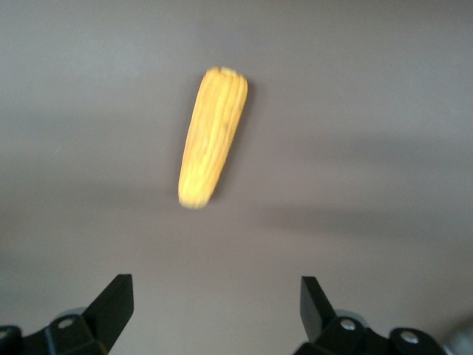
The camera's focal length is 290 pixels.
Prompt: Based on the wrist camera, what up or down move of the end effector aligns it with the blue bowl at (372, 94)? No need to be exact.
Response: This image doesn't seem to have a blue bowl in it.

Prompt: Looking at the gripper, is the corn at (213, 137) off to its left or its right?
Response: left

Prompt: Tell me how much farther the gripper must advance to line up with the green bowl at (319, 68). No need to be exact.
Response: I don't see a green bowl.

